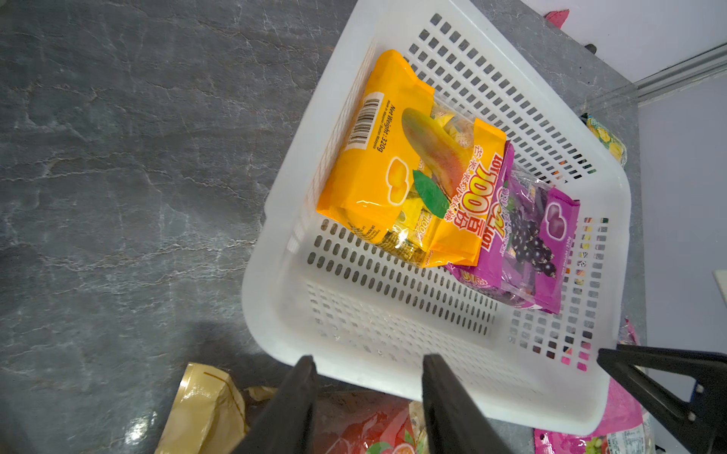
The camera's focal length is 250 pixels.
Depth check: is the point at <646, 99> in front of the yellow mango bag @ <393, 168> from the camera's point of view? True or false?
false
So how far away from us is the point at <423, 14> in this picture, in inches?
7.8 inches
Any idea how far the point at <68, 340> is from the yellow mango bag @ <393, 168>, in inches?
9.9 inches
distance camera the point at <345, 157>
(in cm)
19.7 centimeters
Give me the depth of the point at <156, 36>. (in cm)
20.0 centimeters
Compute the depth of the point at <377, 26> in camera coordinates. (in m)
0.168 meters
